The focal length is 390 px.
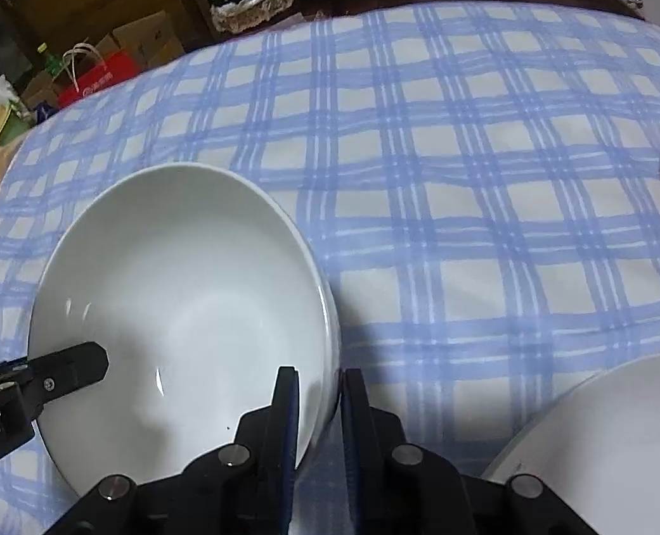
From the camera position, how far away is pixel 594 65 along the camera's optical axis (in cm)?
24.0

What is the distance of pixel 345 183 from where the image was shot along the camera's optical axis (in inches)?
9.08

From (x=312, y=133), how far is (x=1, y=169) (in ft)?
1.49

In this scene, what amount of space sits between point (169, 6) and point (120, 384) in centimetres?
134.8

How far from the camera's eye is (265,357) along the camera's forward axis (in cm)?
15.5

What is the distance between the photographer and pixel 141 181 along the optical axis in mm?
140

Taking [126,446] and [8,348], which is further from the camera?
[8,348]

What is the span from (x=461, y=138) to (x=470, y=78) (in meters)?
0.07

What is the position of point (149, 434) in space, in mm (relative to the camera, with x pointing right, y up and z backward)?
(-82, -76, -153)

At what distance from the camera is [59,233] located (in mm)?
292

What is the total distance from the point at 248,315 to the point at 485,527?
0.12 meters

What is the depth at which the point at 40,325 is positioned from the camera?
0.446 ft

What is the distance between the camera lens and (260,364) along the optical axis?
0.510 ft

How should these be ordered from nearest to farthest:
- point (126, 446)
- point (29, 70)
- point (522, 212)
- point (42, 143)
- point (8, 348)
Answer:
point (126, 446)
point (522, 212)
point (8, 348)
point (42, 143)
point (29, 70)

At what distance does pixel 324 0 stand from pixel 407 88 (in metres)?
1.19

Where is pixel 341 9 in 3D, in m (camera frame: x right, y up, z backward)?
(0.047, 0.911, -1.161)

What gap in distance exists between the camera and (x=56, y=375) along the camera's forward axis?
124 millimetres

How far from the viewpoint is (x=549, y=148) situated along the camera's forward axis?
21.4cm

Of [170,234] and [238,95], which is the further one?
[238,95]

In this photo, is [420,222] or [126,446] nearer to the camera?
[126,446]

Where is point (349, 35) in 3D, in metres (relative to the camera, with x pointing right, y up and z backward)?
(0.019, 0.213, -0.314)

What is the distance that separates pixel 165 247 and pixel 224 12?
3.762ft

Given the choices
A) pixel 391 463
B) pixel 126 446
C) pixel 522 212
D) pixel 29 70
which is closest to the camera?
pixel 391 463
